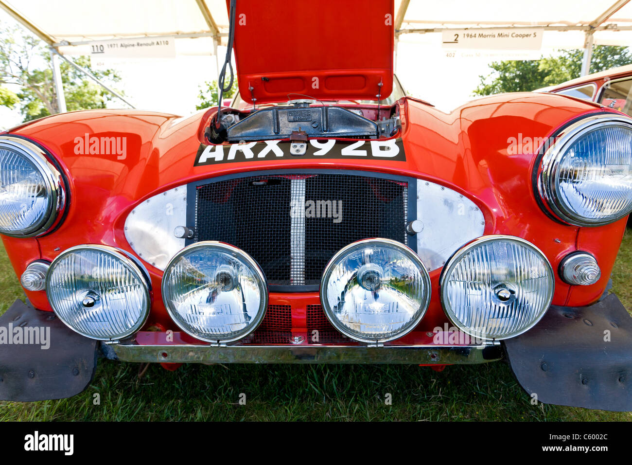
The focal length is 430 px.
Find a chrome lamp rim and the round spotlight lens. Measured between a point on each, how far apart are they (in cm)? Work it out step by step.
Chrome lamp rim: at (359, 246), depth ≈ 71.6 cm
Round spotlight lens: at (496, 287), depth ≈ 74.4 cm
Difference across the image ≈ 25.0 cm
Depth difference = 74.4 - 71.6 = 2.8 cm
Distance = √(difference across the image² + depth difference²) = √(25.0² + 2.8²) = 25.2 cm
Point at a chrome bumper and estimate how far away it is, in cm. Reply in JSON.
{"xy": [306, 355], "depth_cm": 77.3}
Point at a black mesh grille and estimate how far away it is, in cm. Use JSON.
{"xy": [286, 223], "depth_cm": 89.3}
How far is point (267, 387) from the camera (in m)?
1.078
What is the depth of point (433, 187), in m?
0.883
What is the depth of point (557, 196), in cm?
79.8
